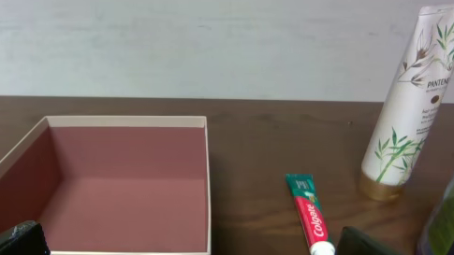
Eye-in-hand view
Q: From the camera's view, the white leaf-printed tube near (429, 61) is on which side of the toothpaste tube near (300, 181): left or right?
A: right
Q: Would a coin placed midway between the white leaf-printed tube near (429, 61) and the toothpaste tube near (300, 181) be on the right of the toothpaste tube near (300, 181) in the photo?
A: yes
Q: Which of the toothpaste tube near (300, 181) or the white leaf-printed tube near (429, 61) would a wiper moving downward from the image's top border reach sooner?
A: the white leaf-printed tube
